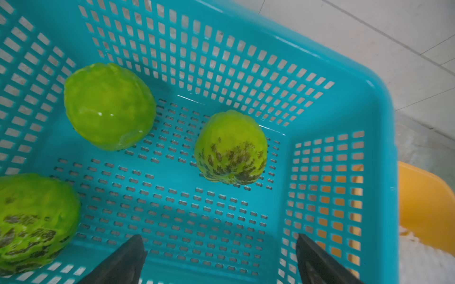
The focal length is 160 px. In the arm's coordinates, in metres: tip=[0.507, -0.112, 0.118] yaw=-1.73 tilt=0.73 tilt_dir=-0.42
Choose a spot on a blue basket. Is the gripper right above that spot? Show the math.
Blue basket: at (344, 93)
Spot straight below the gripper: (202, 214)
Error right in the picture ≈ 0.131 m
Error up in the picture ≈ 0.115 m
Picture right, in the arm's axes = (cos(yaw), sin(yaw)) = (cos(-1.73), sin(-1.73)) = (-0.159, -0.987)
Picture up, in the arm's axes = (-sin(yaw), cos(yaw)) = (0.987, -0.159)
Move = error right × picture right + error up × picture up = 0.131 × (-0.159, -0.987) + 0.115 × (0.987, -0.159) = (0.093, -0.148) m
Goal = tip + move = (0.507, -0.112) + (0.093, -0.148) = (0.600, -0.260) m
Distance to move = √(0.093² + (-0.148)²) = 0.175 m
Lined up (within 0.02 m)? 0.175 ≥ 0.02, so no
